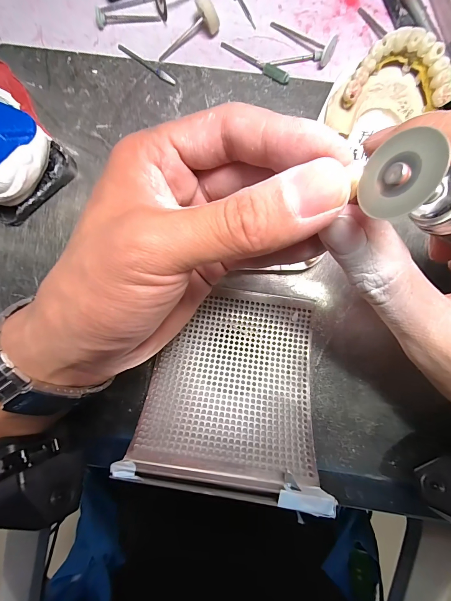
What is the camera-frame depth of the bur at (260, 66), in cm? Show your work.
Edges: (222, 42), (288, 81)
Actual span across the view ≈ 5.3 cm
Span in the image = √((288 − 222)² + (81 − 42)²) = 77 px
Focal length ≈ 280 px
Distance from the camera = focal length × actual span ÷ span in the image = 280 × 5.3 ÷ 77 = 19.3 cm
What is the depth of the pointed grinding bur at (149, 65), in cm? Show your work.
Edges: (119, 44), (175, 84)
Actual span across the view ≈ 4.8 cm
Span in the image = √((175 − 119)² + (84 − 44)²) = 69 px
Distance from the camera = focal length × actual span ÷ span in the image = 280 × 4.8 ÷ 69 = 19.5 cm
